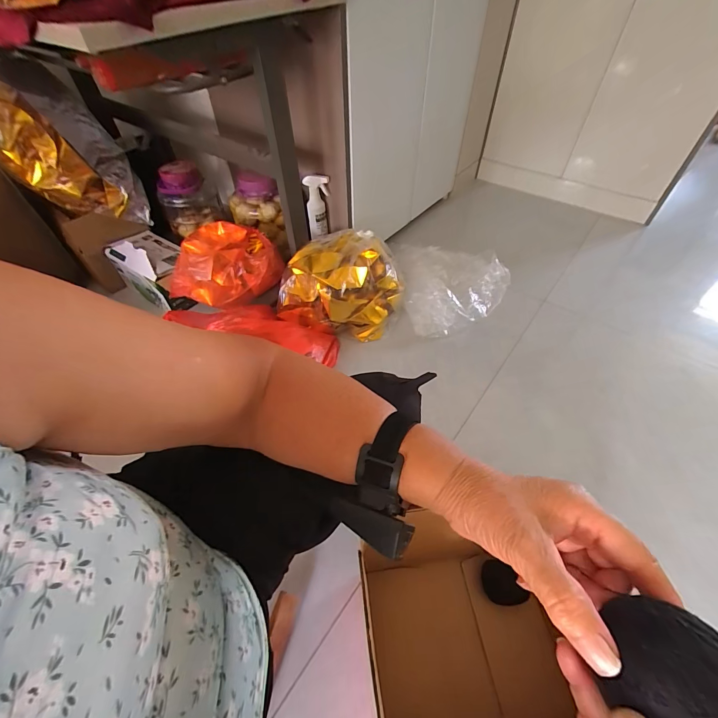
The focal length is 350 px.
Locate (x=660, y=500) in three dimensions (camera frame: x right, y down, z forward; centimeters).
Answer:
(69.3, 32.4, 80.0)

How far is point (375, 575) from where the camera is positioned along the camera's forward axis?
0.67m

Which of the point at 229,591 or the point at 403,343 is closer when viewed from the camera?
the point at 229,591

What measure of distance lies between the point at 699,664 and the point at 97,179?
1433 mm

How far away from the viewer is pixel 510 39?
145.2 cm

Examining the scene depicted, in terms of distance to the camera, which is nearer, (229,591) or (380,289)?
(229,591)

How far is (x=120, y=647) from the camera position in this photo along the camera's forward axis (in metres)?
0.17

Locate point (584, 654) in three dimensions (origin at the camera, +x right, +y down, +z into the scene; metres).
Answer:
(0.114, 0.149, 0.176)

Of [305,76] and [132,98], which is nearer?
[305,76]

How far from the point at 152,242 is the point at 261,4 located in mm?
768

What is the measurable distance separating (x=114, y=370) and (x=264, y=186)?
0.97m

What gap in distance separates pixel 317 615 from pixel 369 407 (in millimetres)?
553

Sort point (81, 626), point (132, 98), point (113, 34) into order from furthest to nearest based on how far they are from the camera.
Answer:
point (132, 98), point (113, 34), point (81, 626)

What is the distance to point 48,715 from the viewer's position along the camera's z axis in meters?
0.14

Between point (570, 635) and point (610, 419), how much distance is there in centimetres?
92.1

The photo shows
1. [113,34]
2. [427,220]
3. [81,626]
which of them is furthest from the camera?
[427,220]

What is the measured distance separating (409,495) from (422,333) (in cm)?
83.7

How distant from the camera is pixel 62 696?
0.15 meters

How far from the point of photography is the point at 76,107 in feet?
2.98

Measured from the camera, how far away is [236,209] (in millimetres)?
1043

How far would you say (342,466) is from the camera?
289 mm

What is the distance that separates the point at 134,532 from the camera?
205 mm

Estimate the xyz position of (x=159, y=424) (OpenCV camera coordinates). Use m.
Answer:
(-0.139, 0.046, 0.242)
